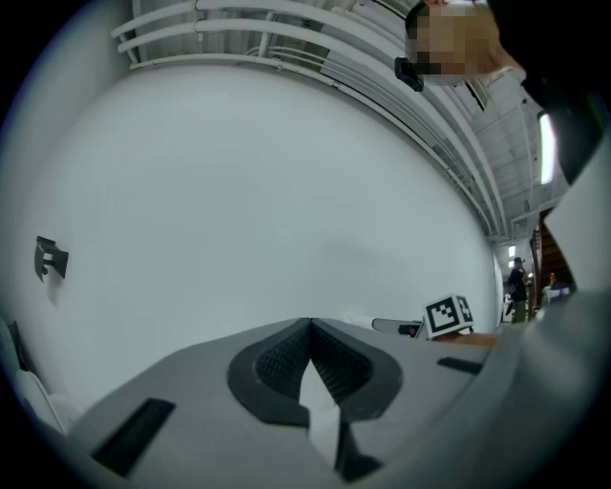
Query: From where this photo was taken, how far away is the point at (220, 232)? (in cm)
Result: Approximately 34.9 cm.
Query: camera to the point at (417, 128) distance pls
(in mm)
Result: 857 mm, roughly.
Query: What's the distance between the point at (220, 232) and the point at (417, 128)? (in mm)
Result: Estimated: 1612 mm.
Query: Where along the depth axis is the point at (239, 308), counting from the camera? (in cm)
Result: It's roughly 32.3 cm from the lens.
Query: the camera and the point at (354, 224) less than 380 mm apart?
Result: no
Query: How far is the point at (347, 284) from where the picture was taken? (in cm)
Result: 43.5 cm or so.
